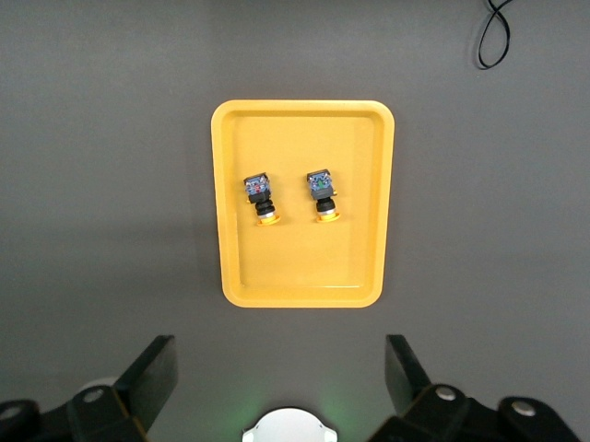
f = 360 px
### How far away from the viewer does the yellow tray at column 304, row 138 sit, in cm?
I'd estimate 54.3 centimetres.

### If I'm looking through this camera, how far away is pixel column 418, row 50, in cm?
50.5 centimetres, roughly.

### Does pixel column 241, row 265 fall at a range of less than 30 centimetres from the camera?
nope

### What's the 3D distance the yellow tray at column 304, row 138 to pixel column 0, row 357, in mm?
About 703 millimetres apart.

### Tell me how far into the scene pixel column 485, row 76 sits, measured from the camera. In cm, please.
51.4 centimetres from the camera.

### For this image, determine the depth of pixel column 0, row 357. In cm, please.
It's roughly 67.2 centimetres from the lens.

